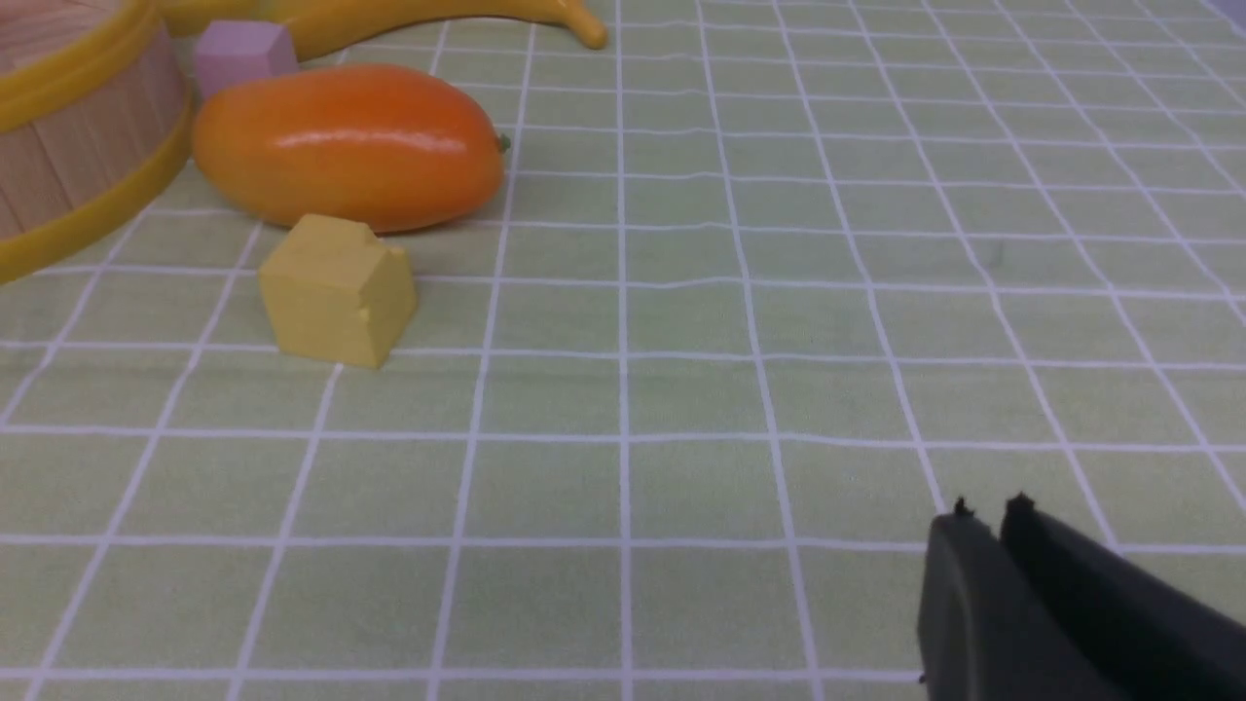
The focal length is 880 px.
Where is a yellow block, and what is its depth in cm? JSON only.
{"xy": [336, 292], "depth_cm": 28.4}
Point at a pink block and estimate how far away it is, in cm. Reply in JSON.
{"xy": [240, 54], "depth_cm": 38.8}
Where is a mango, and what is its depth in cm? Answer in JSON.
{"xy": [351, 145], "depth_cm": 32.7}
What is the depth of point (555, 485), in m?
0.275
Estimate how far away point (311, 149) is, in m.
0.326
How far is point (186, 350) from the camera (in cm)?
30.8
